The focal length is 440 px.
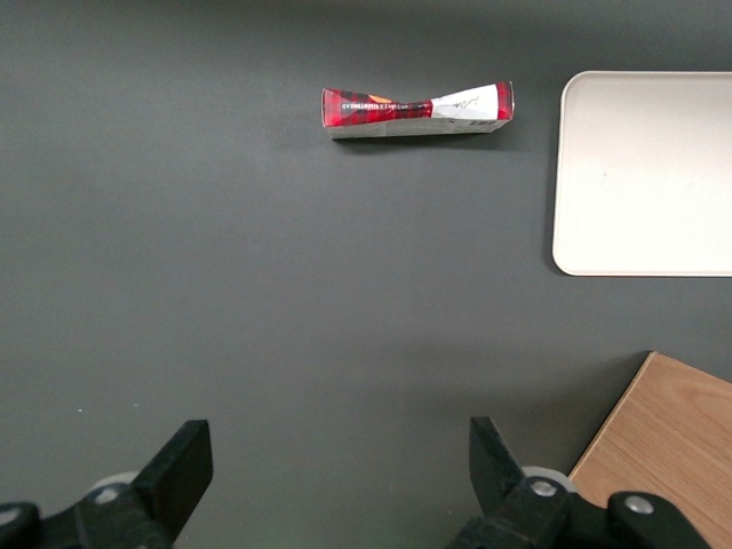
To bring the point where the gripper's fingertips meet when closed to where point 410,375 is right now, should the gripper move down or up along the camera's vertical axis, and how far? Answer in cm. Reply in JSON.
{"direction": "down", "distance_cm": 8.4}

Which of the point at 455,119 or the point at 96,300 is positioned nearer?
the point at 455,119

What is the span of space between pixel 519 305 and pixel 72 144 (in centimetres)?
65.1

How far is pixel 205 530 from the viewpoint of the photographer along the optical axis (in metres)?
0.675

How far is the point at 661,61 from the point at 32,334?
3.083 feet

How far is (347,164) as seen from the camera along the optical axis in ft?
1.958

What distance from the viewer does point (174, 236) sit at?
61.2 cm

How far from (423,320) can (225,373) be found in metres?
0.295

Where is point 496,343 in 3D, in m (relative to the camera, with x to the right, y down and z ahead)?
(0.181, 0.090, 0.629)

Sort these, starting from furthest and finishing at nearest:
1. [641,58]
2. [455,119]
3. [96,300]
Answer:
[96,300]
[641,58]
[455,119]

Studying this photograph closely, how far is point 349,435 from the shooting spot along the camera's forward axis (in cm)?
65.1

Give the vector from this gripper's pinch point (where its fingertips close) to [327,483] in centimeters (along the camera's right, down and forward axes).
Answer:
(-5.1, 25.1, 49.8)

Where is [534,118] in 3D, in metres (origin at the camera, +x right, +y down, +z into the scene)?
(0.219, -0.215, 0.586)

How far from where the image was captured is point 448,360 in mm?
633

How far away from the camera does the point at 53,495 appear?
669 millimetres

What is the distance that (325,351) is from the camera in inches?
24.93

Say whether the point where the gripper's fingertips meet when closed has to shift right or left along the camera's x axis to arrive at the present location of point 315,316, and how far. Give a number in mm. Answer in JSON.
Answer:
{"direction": "left", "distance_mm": 65}

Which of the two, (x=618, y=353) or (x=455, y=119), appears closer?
(x=455, y=119)

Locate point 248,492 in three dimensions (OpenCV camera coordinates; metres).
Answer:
(-0.182, 0.319, 0.665)

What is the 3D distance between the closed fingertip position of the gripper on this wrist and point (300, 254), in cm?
46.7

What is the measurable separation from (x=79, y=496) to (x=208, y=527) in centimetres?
20.0

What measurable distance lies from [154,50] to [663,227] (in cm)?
72.1

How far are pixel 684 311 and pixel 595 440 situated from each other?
22.2cm

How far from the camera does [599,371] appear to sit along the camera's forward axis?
0.633 metres

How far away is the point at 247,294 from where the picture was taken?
0.623 metres

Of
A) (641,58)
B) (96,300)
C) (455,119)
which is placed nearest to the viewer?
(455,119)
